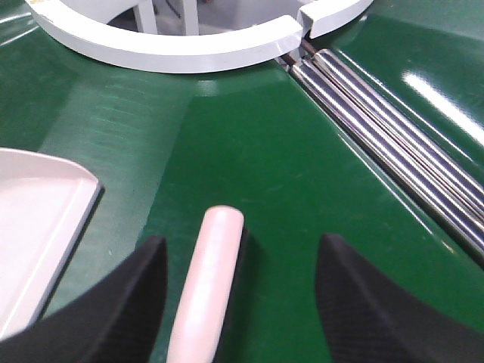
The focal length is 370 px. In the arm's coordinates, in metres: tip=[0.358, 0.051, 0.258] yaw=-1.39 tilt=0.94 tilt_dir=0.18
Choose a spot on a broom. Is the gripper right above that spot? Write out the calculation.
Broom: at (207, 286)
Going straight down, the gripper lands at: (234, 355)
Offset right in the picture ≈ -0.022 m
Offset up in the picture ≈ 0.044 m
Picture right, in the arm's axes = (cos(yaw), sin(yaw)) = (cos(-1.39), sin(-1.39)) = (0.180, -0.984)
Picture up, in the arm's axes = (-sin(yaw), cos(yaw)) = (0.984, 0.180)
Move = offset right * picture right + offset up * picture up = -0.022 * (0.180, -0.984) + 0.044 * (0.984, 0.180) = (0.039, 0.030) m
Goal = tip + move = (0.358, 0.051) + (0.039, 0.030) = (0.397, 0.081) m
Length of the move = sqrt(0.039^2 + 0.030^2) = 0.049 m
Lined up (within 0.02 m)? 0.049 >= 0.02, so no
